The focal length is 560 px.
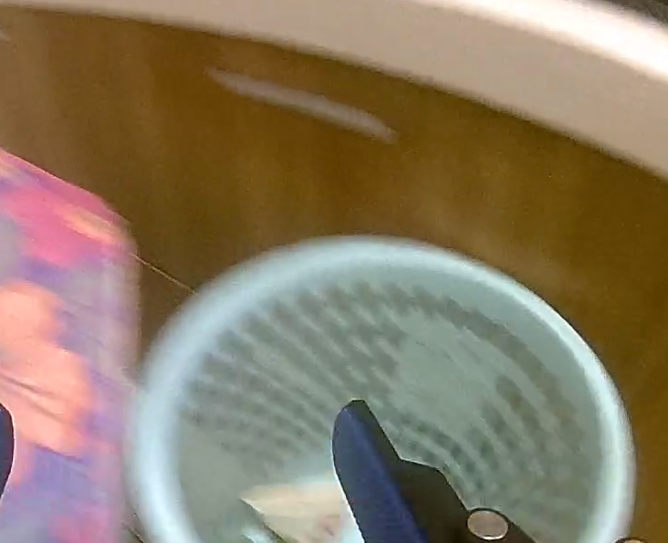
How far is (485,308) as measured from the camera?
373 millimetres

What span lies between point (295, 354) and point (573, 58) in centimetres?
26.8

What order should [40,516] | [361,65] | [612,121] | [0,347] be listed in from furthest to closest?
1. [361,65]
2. [612,121]
3. [0,347]
4. [40,516]

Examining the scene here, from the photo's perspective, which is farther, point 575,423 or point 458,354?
point 458,354

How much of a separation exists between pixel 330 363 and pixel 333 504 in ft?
0.402

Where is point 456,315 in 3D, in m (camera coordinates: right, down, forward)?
(0.087, 0.030, 0.388)

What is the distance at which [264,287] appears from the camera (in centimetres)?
35.3

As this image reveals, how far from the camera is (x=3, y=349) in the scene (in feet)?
0.737

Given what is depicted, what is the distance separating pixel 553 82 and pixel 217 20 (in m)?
0.229

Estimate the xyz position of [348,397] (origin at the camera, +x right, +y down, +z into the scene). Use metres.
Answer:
(0.014, 0.101, 0.452)

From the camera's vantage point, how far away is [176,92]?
17.87 inches

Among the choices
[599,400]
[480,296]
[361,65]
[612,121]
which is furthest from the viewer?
[480,296]

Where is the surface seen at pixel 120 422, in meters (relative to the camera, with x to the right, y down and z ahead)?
(-0.097, 0.071, 0.242)

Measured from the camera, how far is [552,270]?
349 mm

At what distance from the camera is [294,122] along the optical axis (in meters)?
0.404

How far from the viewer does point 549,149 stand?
11.88 inches

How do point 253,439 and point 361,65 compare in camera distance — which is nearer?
point 361,65

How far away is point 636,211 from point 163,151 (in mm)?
417

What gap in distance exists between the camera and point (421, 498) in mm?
87

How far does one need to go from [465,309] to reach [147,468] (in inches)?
9.22

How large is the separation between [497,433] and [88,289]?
0.302 m

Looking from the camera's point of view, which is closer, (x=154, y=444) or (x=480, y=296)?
(x=154, y=444)

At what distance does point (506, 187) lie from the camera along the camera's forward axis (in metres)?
0.335
